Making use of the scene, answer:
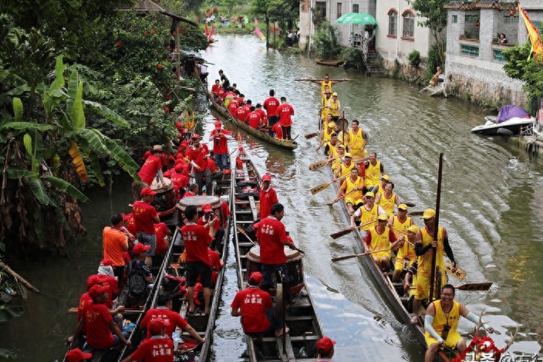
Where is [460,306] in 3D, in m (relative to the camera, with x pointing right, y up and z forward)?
(2.44, -1.61, 9.20)

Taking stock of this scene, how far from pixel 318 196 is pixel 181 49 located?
57.4 feet

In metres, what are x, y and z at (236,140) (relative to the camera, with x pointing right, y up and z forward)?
(-1.23, 1.41, 25.12)

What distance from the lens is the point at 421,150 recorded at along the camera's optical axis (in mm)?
23001

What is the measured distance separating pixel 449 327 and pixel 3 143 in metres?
7.64

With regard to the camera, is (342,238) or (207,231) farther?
(342,238)

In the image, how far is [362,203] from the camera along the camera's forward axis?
1505 centimetres

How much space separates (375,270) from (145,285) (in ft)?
13.2

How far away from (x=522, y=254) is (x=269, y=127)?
1181 cm

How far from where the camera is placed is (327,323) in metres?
11.8

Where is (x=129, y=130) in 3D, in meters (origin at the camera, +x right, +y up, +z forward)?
(-3.53, 1.27, 17.84)

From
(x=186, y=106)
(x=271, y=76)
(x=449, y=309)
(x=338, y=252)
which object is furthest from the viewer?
(x=271, y=76)

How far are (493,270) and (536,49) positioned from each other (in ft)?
30.3

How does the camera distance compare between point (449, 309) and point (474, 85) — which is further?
point (474, 85)

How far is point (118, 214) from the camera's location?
1107 cm

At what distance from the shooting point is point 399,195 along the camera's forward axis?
18190 millimetres

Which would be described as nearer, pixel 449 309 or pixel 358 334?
pixel 449 309

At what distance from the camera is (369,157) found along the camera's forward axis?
16386mm

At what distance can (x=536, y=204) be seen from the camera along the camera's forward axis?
17394 millimetres

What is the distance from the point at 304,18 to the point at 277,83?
1840 centimetres

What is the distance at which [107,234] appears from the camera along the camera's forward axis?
1087cm

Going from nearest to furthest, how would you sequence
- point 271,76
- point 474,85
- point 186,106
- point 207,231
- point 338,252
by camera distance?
point 207,231 → point 338,252 → point 186,106 → point 474,85 → point 271,76

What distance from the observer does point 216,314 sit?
39.1 ft
